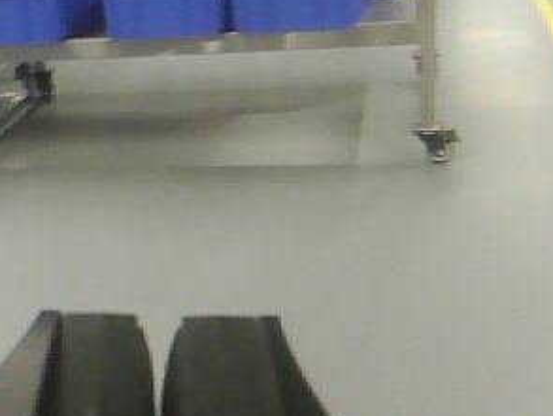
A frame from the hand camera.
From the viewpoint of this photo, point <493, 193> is 7.9 feet away.
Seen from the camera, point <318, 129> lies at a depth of 9.6 feet.
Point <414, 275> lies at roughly 6.8 feet from the camera.
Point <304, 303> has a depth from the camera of 6.5 feet.
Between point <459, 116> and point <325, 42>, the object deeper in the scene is point <459, 116>.
